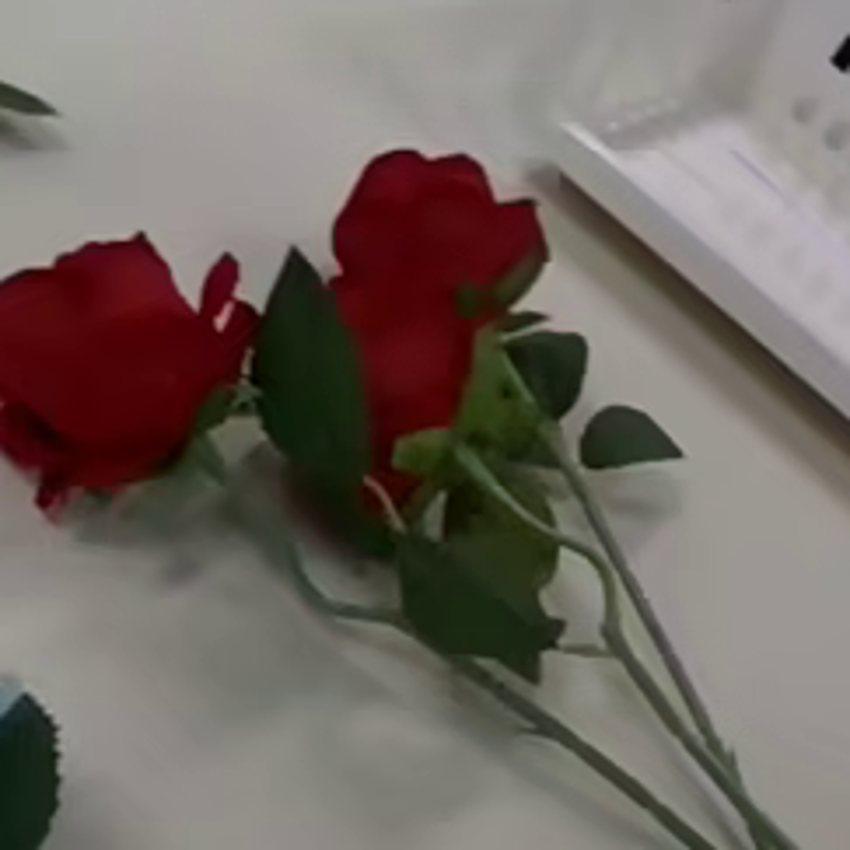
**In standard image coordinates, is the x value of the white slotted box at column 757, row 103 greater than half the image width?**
yes

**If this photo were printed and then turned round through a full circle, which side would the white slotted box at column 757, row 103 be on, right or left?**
right

